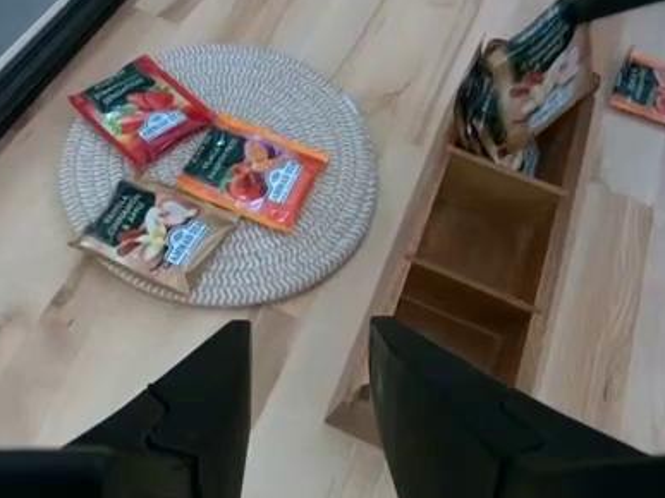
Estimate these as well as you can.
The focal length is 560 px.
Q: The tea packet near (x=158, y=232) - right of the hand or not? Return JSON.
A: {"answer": false}
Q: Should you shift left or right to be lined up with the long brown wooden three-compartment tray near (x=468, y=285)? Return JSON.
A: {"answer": "right"}
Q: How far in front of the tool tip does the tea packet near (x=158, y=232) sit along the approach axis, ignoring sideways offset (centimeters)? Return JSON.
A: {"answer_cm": 20.3}
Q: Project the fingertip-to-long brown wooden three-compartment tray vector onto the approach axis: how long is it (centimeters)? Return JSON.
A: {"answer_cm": 15.8}
